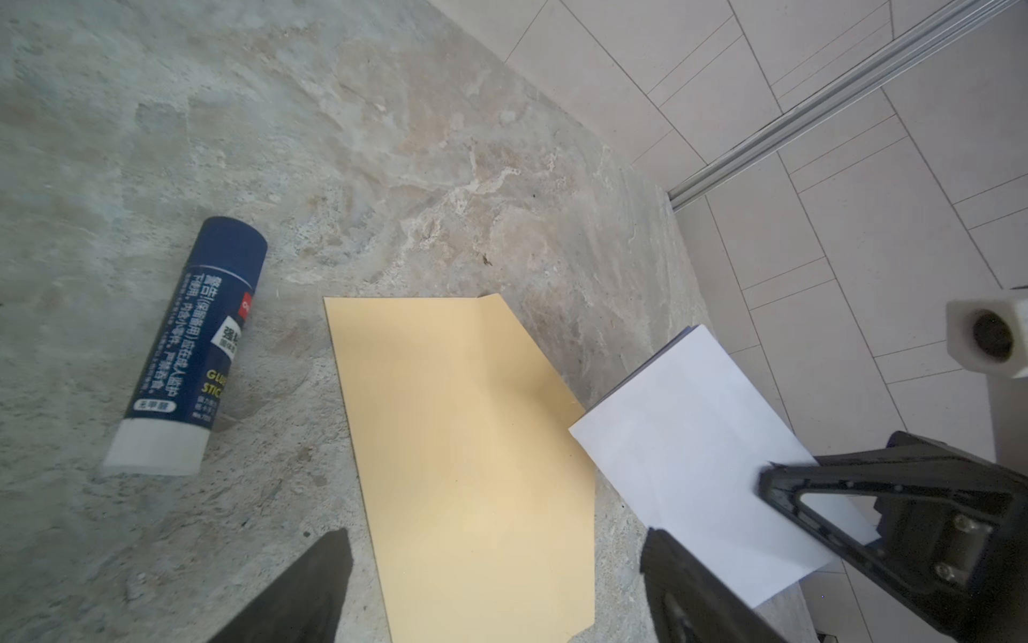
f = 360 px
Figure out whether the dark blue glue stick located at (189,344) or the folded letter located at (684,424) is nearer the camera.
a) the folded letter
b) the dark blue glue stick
b)

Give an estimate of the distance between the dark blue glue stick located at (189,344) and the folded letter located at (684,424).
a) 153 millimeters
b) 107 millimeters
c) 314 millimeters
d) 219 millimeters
d)

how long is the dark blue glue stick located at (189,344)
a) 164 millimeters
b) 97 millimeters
b)

